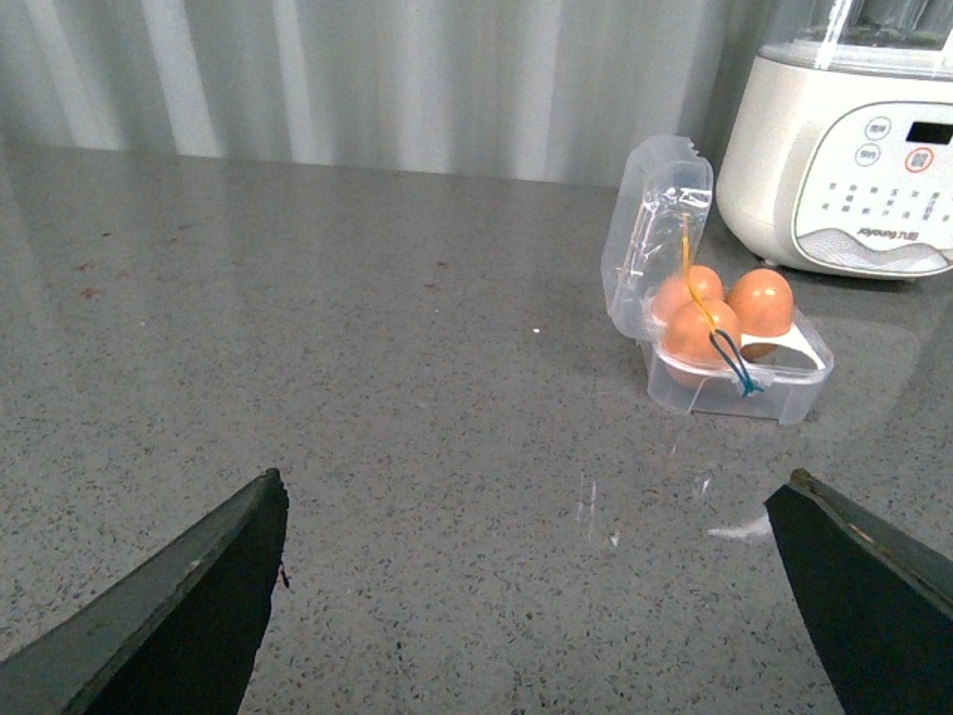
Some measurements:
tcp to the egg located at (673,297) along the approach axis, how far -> Approximately 9.3in
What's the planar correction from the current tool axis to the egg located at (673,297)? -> 4.1in to the right, then 2.6in down
